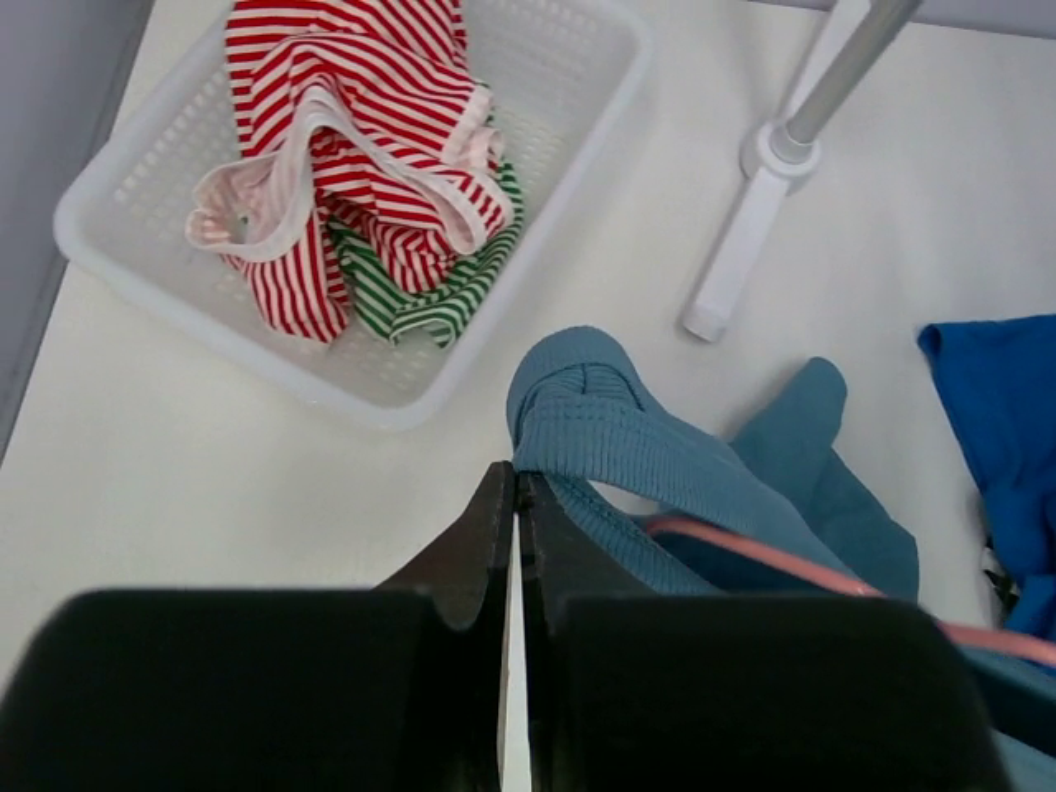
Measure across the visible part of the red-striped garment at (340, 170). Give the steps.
Real size ≈ 18.9 cm
Endpoints: (215, 170), (494, 170)
Apparent size = 494 − 215 = 279 px
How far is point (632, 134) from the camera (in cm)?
54.6
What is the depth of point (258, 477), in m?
0.444
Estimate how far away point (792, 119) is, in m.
0.493
